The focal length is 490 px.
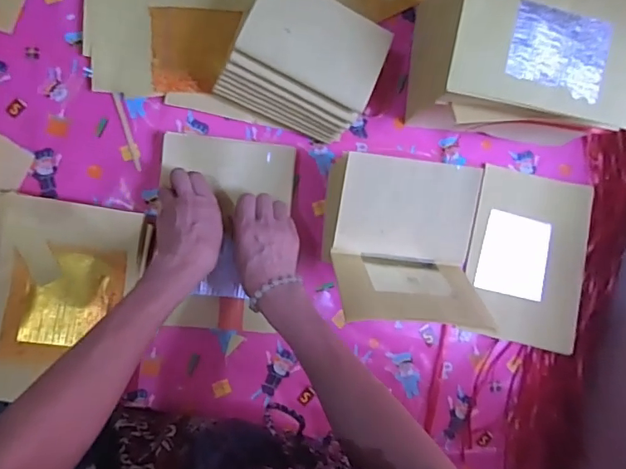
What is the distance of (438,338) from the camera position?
0.66 meters

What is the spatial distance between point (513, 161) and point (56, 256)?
0.60 metres

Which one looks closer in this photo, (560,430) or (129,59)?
(129,59)

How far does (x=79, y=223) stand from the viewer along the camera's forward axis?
53.6 cm

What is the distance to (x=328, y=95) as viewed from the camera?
0.54 m

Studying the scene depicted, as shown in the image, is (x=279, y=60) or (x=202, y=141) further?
(x=202, y=141)

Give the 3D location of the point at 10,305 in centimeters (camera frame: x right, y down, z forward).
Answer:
(-34.0, 7.8, 53.7)

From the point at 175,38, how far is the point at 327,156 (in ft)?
0.79

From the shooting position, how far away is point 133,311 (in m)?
0.43

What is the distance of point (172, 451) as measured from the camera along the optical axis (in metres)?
0.47

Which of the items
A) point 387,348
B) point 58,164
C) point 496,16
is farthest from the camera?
point 387,348

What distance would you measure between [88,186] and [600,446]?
0.69 metres

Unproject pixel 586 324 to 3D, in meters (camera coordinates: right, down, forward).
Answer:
(0.360, 0.118, 0.663)

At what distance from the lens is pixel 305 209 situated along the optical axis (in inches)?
24.89

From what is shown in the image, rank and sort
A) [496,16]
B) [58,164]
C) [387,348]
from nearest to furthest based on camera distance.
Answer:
1. [496,16]
2. [58,164]
3. [387,348]

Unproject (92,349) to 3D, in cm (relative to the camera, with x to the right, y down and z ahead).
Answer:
(-18.1, 9.3, 39.7)

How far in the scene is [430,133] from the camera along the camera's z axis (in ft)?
2.17

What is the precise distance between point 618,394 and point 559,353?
0.256 ft

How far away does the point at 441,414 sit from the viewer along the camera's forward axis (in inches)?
25.79

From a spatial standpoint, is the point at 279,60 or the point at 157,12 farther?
the point at 157,12

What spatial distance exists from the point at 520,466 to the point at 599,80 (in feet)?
1.60

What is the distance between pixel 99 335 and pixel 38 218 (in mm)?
199

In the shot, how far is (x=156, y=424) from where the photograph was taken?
0.55m
